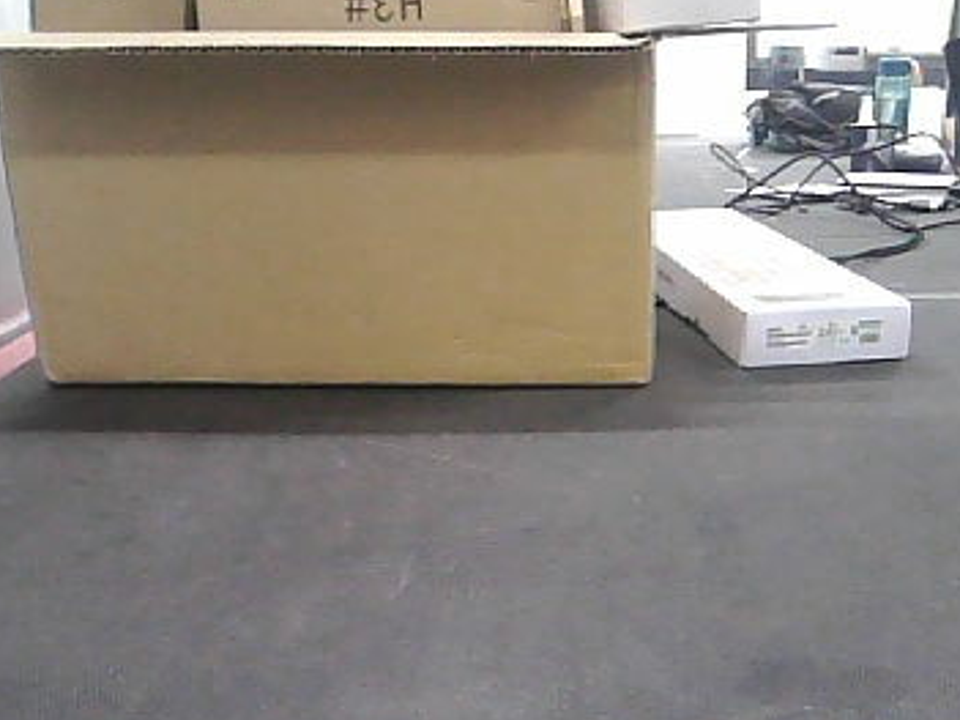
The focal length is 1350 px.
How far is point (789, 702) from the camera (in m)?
0.536
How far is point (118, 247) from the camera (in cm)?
95.6
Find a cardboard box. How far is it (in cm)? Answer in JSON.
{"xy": [384, 209], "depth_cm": 94.5}
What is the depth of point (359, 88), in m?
0.904
